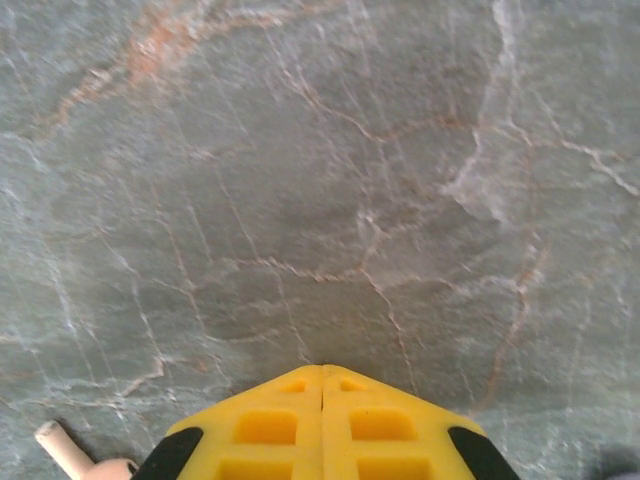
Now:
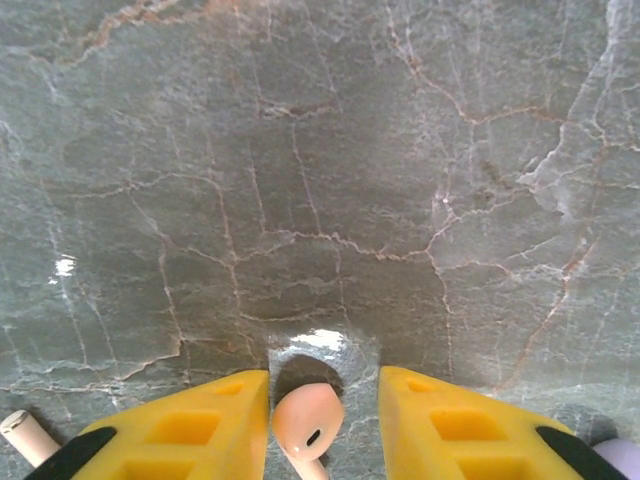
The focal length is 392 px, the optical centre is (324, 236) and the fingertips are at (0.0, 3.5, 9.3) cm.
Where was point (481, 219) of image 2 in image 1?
[411, 234]
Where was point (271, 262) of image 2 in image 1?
[222, 288]
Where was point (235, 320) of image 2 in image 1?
[202, 342]
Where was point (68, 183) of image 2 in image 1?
[58, 233]
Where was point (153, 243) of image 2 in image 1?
[126, 277]
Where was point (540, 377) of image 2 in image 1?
[520, 399]
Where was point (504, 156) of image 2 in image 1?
[420, 169]
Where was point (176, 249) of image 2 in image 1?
[144, 281]
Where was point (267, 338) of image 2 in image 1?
[232, 358]
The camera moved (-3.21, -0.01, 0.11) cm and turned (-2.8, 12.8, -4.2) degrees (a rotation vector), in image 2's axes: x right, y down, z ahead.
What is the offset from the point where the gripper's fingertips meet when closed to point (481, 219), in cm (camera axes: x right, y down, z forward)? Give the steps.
Match in image 1: (411, 234)
Lens distortion: small
Corrected for the turn = (411, 234) rotated by (2.8, -12.8, 4.2) degrees = (323, 218)
Shift in x = 323 − 481 = -158 px
Pixels from centre = 323 − 324 = -1 px
Depth = (focal length × move right − pixels from centre × move ahead) ÷ shift = (392 × (-3.21) − (-1) × 0.11) ÷ (-158) = (-1258.32 − (-0.11)) ÷ (-158) = -1258.21 ÷ (-158) = 8.0 cm
Right of the camera = (x − centre x) × depth ÷ focal length = (481 − 324) × 8.0 ÷ 392 = 3.2 cm
Down from the camera = (y − centre y) × depth ÷ focal length = (219 − 236) × 8.0 ÷ 392 = -0.3 cm
From the fingertips = (right, down, depth) − fingertips = (3.2, -0.3, 8.0) − (0.0, 3.5, 9.3) = (3.2, -3.8, -1.3) cm
Between the fingers? no
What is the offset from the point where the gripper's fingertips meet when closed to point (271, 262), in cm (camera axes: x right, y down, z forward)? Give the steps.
Match in image 1: (222, 288)
Lens distortion: small
Corrected for the turn = (222, 288) rotated by (2.8, -12.8, 4.2) degrees = (119, 261)
Shift in x = 119 − 271 = -152 px
Pixels from centre = 119 − 324 = -205 px
Depth = (focal length × move right − pixels from centre × move ahead) ÷ shift = (392 × (-3.21) − (-205) × 0.11) ÷ (-152) = (-1258.32 − (-22.55)) ÷ (-152) = -1235.77 ÷ (-152) = 8.1 cm
Right of the camera = (x − centre x) × depth ÷ focal length = (271 − 324) × 8.1 ÷ 392 = -1.1 cm
Down from the camera = (y − centre y) × depth ÷ focal length = (262 − 236) × 8.1 ÷ 392 = 0.5 cm
From the fingertips = (right, down, depth) − fingertips = (-1.1, 0.5, 8.1) − (0.0, 3.5, 9.3) = (-1.1, -3.0, -1.2) cm
Between the fingers? no
